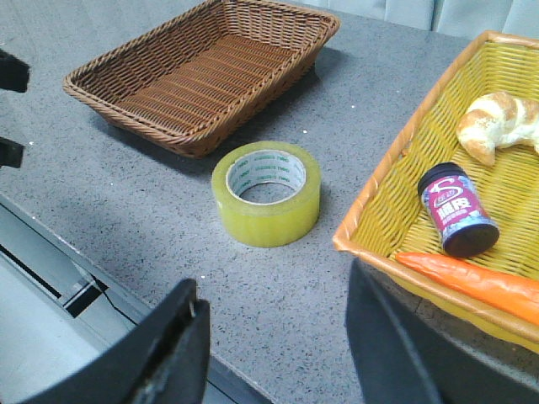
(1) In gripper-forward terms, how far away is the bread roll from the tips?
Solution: 34.6 centimetres ahead.
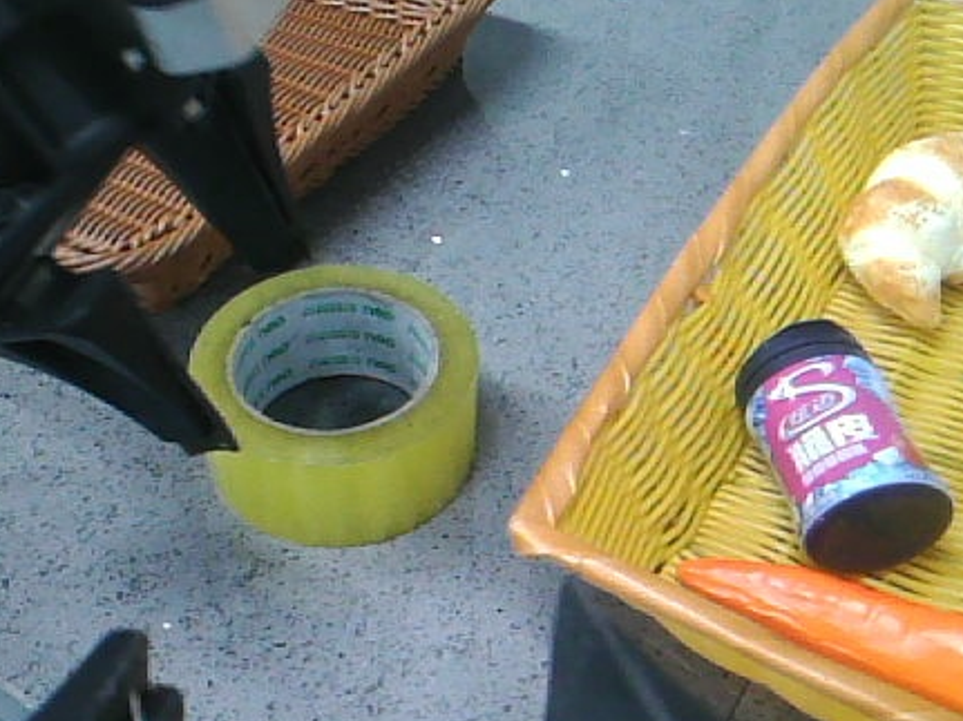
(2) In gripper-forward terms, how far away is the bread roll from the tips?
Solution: 34.4 centimetres ahead.
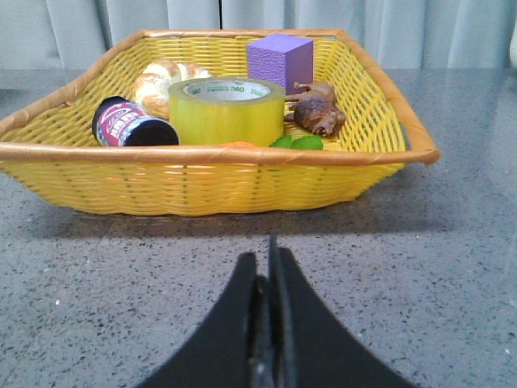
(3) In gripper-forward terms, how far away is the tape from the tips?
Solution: 26.0 centimetres ahead.
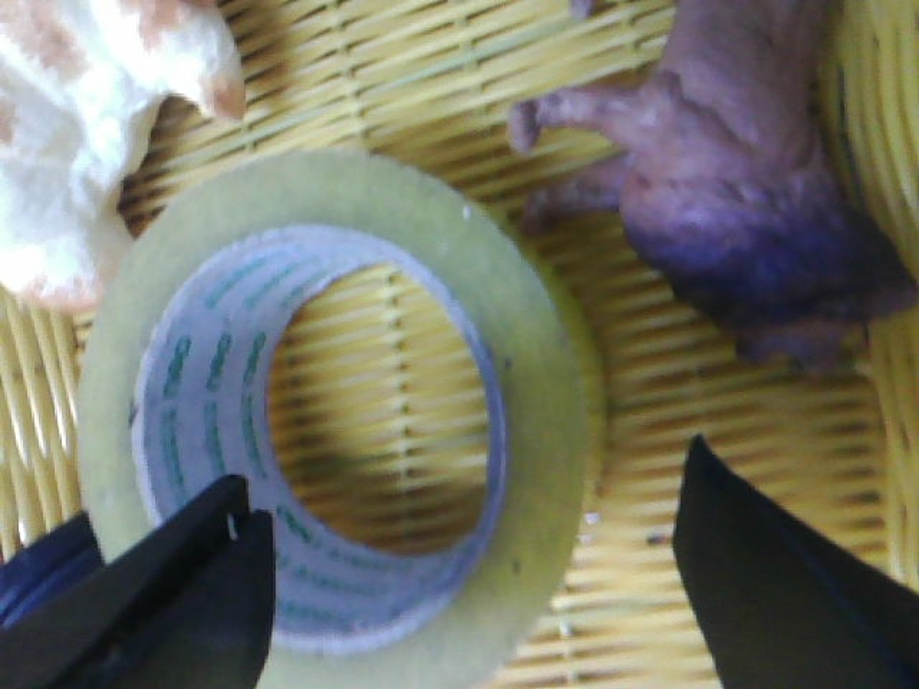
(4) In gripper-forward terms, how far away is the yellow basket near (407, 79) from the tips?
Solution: 9.5 centimetres ahead.
